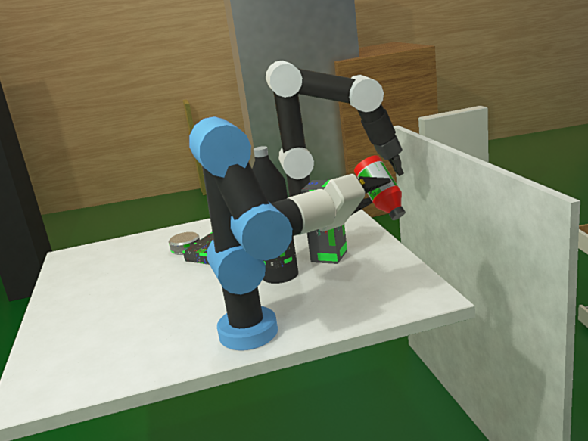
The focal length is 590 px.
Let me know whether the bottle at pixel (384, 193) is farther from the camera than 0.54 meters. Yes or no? Yes
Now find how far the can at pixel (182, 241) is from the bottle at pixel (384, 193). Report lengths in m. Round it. Roughly 0.7 meters
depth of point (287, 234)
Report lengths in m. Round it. Roughly 1.0 meters
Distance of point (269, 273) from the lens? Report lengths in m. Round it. Roughly 1.4 meters
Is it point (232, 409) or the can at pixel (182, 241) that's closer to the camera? The can at pixel (182, 241)
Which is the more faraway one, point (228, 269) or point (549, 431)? Point (549, 431)
